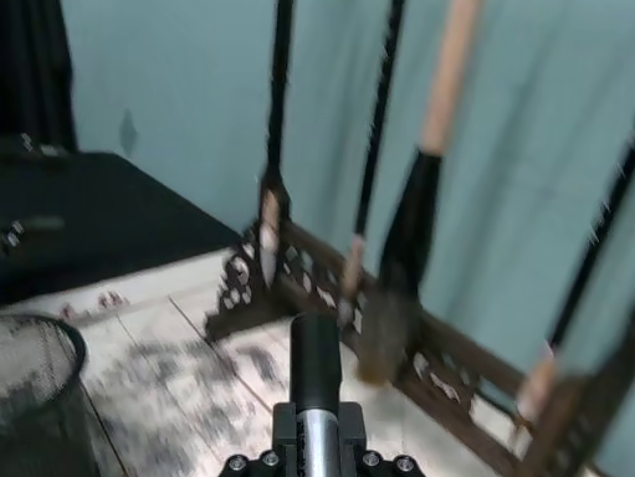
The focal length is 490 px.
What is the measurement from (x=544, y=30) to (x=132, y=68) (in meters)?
0.610

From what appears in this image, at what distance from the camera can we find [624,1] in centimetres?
28.0

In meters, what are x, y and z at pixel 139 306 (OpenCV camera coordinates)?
(-0.162, 0.062, 0.437)

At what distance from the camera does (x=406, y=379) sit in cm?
29.4

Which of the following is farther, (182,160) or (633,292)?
(182,160)

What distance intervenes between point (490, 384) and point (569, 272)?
0.375ft

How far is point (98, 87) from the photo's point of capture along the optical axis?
33.34 inches

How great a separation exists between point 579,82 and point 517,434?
0.683 ft

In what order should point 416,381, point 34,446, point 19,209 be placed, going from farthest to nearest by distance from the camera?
point 19,209, point 416,381, point 34,446

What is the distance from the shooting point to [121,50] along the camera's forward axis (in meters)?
0.750

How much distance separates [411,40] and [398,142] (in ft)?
0.250

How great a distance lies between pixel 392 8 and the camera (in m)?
0.235

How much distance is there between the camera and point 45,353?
26.4 cm

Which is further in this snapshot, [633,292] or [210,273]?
[210,273]

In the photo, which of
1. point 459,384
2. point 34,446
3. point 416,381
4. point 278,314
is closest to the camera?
point 34,446

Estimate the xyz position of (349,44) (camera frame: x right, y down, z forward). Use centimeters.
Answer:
(2.7, -16.6, 42.8)

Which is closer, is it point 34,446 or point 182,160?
point 34,446

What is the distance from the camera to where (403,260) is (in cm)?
24.6

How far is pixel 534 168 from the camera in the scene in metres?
0.331

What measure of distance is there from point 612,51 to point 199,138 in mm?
477

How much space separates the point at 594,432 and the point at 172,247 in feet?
1.463

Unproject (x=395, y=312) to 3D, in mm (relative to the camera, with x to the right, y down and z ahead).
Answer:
(41, 39, 257)

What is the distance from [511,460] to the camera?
249mm
